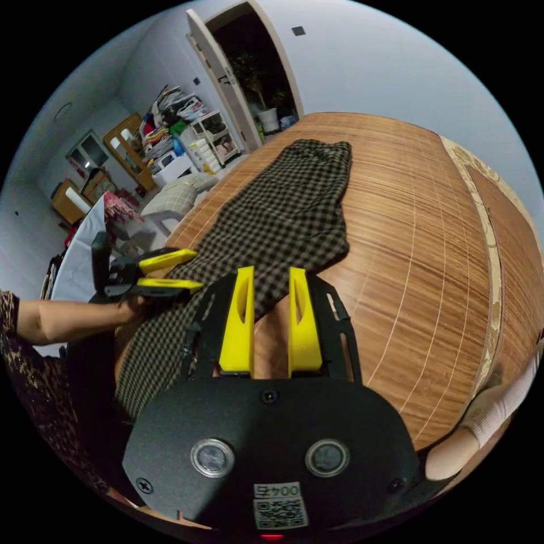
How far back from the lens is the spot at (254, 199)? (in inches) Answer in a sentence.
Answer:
Along the camera's viewing axis, the spot at (254, 199) is 17.0 inches out.
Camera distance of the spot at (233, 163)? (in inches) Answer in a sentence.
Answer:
From where the picture was taken, the spot at (233, 163) is about 90.8 inches away.
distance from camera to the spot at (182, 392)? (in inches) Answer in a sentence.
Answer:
The camera is separated from the spot at (182, 392) by 1.7 inches.
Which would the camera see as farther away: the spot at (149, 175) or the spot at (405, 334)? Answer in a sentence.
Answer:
Of the pair the spot at (149, 175) and the spot at (405, 334), the one farther out is the spot at (149, 175).
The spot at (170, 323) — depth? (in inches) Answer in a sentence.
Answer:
The camera is separated from the spot at (170, 323) by 12.7 inches.
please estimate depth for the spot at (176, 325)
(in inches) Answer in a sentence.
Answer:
Judging by eye, the spot at (176, 325) is 12.3 inches from the camera.
